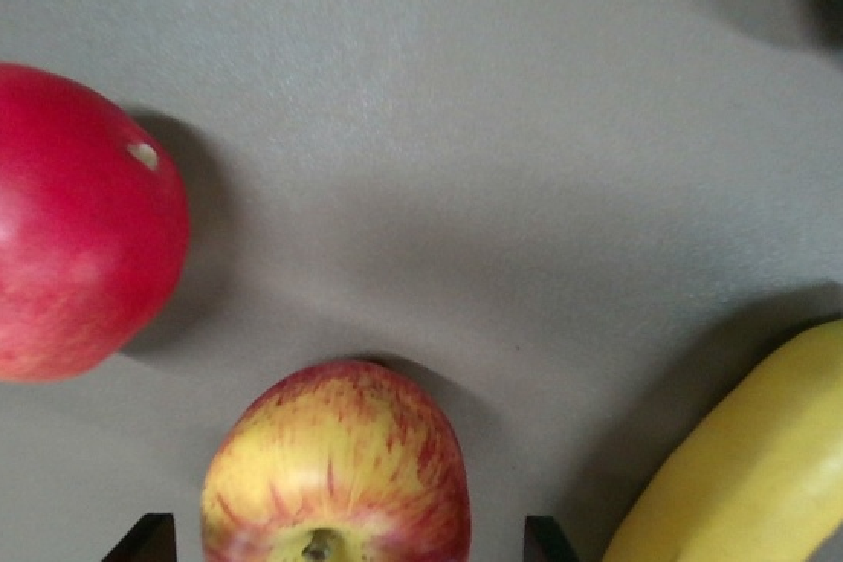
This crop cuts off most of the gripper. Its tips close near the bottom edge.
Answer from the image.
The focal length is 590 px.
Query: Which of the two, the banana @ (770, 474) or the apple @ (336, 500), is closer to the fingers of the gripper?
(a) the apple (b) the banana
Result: a
